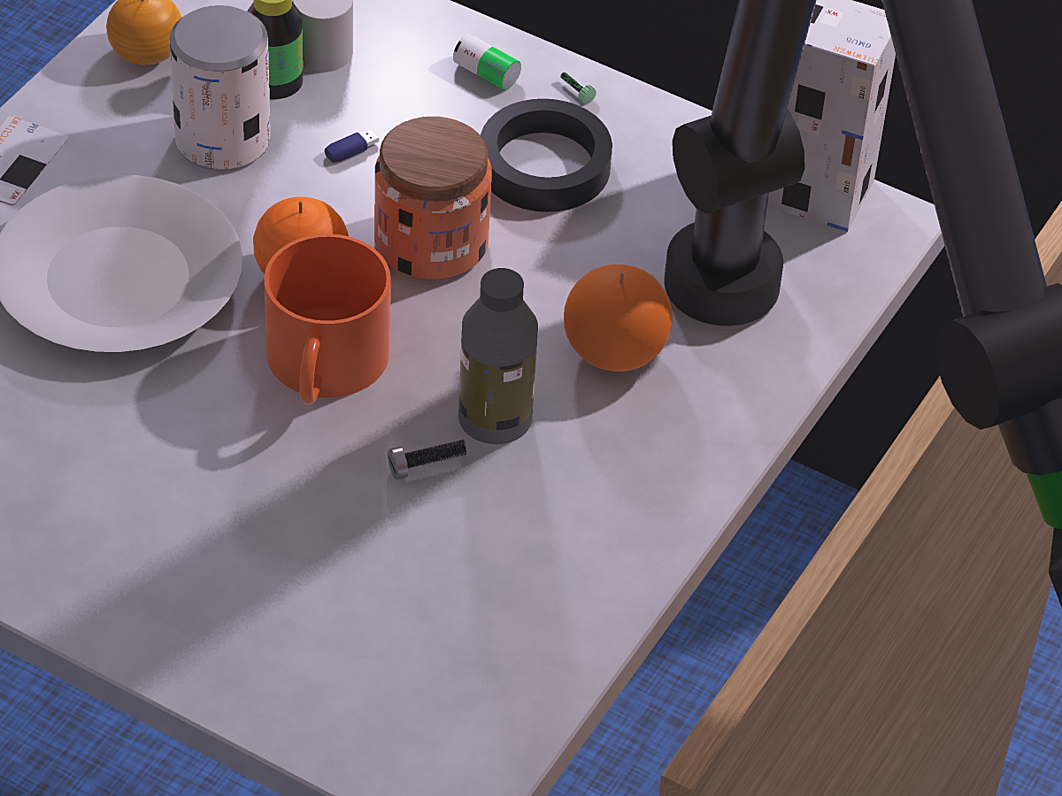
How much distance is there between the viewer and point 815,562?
1.918 metres

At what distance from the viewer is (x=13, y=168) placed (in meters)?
2.421

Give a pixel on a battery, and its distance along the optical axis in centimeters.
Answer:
(487, 61), 249.6 centimeters

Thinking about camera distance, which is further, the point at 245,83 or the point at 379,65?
the point at 379,65

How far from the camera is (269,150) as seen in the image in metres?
2.448

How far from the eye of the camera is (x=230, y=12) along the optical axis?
2.389 metres

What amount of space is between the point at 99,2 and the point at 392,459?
156.3cm

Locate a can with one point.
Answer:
(220,87)

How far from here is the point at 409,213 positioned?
230.7 cm

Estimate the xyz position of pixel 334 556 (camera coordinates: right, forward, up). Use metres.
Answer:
(-0.136, 2.176, -0.110)

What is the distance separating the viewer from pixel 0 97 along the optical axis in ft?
11.556

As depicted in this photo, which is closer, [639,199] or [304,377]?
[304,377]

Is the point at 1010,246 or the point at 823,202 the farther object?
the point at 823,202

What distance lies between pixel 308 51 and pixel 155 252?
240 mm

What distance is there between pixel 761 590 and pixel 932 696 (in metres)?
0.717

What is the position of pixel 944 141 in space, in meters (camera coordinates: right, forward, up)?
(0.242, 1.838, 0.150)

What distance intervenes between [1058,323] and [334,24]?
33.51 inches

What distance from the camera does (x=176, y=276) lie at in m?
2.346

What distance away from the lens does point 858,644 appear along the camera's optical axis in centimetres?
205.1
